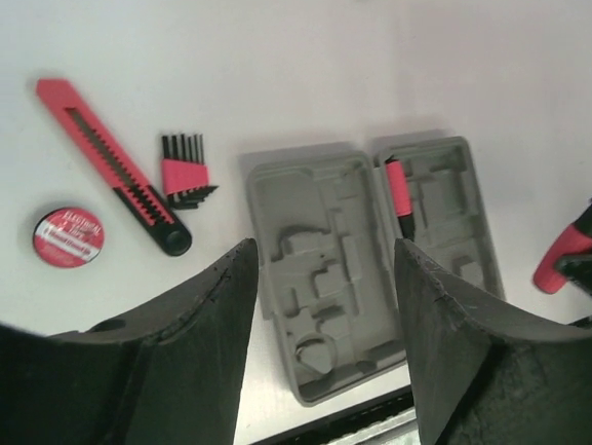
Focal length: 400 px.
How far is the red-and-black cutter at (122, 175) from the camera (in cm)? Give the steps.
Real size ≈ 16.0 cm
Opposite edges: (45, 79), (184, 252)
Size in the image = sqrt((184 - 45)^2 + (252 - 79)^2) = 222 px
Depth = focal length * real size / size in the image = 400 * 16.0 / 222 = 28.8 cm
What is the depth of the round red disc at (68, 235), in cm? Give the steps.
Real size ≈ 4.1 cm
Opposite edges: (68, 208), (68, 267)
Size in the image = 267 - 208 = 59 px
Depth = focal length * real size / size in the image = 400 * 4.1 / 59 = 27.8 cm
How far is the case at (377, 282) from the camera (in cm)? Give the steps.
Real size ≈ 20.0 cm
Opposite edges: (348, 152), (397, 365)
Size in the image = sqrt((397 - 348)^2 + (365 - 152)^2) = 219 px
Depth = focal length * real size / size in the image = 400 * 20.0 / 219 = 36.5 cm
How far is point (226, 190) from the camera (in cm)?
34.0
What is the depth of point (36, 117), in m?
0.287
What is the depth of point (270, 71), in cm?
37.4
